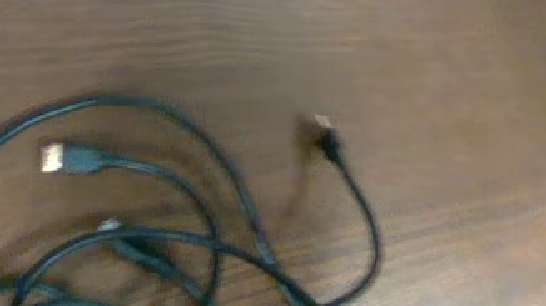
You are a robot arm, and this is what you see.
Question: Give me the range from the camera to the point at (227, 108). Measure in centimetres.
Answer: 35.6 cm, roughly.

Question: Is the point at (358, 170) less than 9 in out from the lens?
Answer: no

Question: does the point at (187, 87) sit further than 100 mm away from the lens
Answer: yes

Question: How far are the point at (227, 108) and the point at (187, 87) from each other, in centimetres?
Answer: That's roughly 2.9 cm.

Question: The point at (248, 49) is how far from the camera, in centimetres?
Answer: It's roughly 38.3 cm from the lens.

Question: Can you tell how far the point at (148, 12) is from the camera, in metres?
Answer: 0.353 m, roughly.

